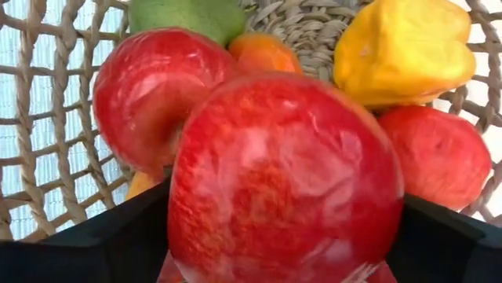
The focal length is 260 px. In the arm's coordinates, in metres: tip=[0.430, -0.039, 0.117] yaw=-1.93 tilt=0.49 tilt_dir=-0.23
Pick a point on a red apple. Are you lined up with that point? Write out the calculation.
Red apple: at (285, 181)
Spot straight below the gripper: (274, 186)
Offset right in the picture ≈ 0.002 m
Offset up in the picture ≈ 0.003 m
Picture right, in the arm's axes = (cos(yaw), sin(yaw)) = (cos(-1.93), sin(-1.93)) = (-0.352, -0.936)
Picture up, in the arm's axes = (-sin(yaw), cos(yaw)) = (0.936, -0.352)
Move = offset right × picture right + offset up × picture up = 0.002 × (-0.352, -0.936) + 0.003 × (0.936, -0.352) = (0.002, -0.003) m
New position = tip + move = (0.430, -0.039) + (0.002, -0.003) = (0.432, -0.042) m
Distance to move = √(0.002² + (-0.003)²) = 0.004 m
Lined up (within 0.02 m)? 0.004 < 0.02, so yes
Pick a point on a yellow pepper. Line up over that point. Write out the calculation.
Yellow pepper: at (404, 51)
Spot straight below the gripper: (274, 186)
Offset right in the picture ≈ 0.080 m
Offset up in the picture ≈ 0.078 m
Picture right, in the arm's axes = (cos(yaw), sin(yaw)) = (cos(-1.93), sin(-1.93)) = (-0.352, -0.936)
Picture up, in the arm's axes = (-sin(yaw), cos(yaw)) = (0.936, -0.352)
Move = offset right × picture right + offset up × picture up = 0.080 × (-0.352, -0.936) + 0.078 × (0.936, -0.352) = (0.045, -0.102) m
New position = tip + move = (0.430, -0.039) + (0.045, -0.102) = (0.475, -0.141) m
Distance to move = √(0.045² + (-0.102)²) = 0.111 m
Already lined up (within 0.02 m)? 0.111 ≥ 0.02, so no
